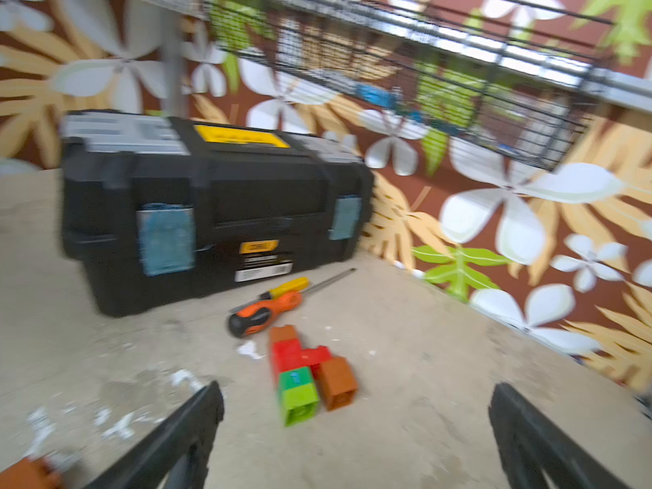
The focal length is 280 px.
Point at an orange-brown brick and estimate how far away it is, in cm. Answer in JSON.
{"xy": [337, 379], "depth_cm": 30.4}
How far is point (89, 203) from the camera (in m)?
0.251
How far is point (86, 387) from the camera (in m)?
0.264
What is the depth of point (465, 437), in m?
0.326
